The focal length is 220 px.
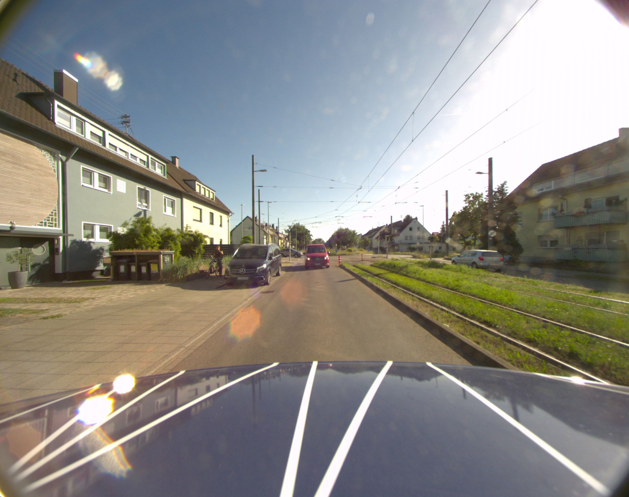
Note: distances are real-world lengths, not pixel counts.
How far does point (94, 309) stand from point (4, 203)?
7.09 metres

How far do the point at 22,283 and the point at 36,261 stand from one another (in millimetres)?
1558

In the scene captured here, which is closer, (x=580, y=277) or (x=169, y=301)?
(x=169, y=301)

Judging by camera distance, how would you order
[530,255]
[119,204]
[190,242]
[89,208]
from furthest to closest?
[530,255], [190,242], [119,204], [89,208]

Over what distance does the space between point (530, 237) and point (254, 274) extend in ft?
96.1

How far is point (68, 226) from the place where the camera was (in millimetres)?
10639

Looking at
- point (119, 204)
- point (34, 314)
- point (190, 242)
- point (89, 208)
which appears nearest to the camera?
point (34, 314)

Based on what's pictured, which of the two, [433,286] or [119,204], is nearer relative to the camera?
[433,286]

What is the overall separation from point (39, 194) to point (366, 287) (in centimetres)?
1463

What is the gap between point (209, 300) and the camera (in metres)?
7.49

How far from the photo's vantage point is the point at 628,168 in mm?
16388

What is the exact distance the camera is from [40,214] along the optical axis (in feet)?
31.5

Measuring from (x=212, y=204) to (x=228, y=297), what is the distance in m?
19.2

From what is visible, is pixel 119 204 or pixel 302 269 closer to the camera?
pixel 119 204

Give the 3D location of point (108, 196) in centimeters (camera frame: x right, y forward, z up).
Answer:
(-1200, 1279, 314)

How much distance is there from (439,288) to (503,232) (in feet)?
65.5

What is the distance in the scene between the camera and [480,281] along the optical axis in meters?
9.75

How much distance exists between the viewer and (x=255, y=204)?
2004 centimetres

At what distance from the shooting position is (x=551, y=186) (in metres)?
21.7

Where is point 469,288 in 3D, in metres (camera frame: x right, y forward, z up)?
(5.27, 7.56, -1.30)

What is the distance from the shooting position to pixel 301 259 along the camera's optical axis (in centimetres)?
3164

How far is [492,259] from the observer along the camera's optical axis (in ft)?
44.9

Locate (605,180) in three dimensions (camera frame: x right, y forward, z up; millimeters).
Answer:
(22949, 17515, 5599)
